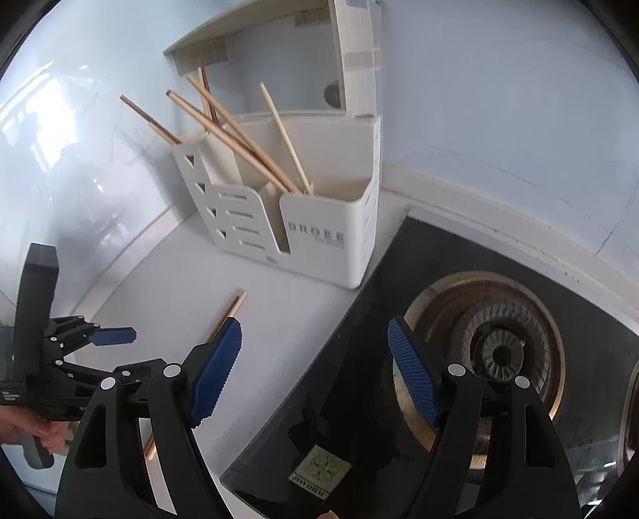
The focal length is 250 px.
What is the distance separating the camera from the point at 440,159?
30.1 cm

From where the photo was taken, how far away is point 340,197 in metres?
0.227

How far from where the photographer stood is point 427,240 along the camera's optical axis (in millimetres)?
292

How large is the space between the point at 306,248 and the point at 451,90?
10.53 inches

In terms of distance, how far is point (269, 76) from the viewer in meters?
0.336

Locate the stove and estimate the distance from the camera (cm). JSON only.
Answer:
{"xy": [499, 351], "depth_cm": 17.4}

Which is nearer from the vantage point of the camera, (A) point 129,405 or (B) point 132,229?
(A) point 129,405

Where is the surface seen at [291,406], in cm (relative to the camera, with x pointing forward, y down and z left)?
(19.2, 12.9, 2.5)

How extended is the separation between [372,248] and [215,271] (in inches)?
8.10

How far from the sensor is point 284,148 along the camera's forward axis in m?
0.208

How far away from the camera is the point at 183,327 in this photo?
0.256 m

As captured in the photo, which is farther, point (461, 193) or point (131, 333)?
point (461, 193)

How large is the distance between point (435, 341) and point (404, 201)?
229mm

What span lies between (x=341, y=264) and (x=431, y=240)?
136mm

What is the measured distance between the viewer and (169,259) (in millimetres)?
335

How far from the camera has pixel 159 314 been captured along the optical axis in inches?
10.70

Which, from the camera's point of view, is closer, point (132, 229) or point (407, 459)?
point (407, 459)

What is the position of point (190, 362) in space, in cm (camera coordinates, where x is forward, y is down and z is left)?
(7.5, 3.7, 4.7)
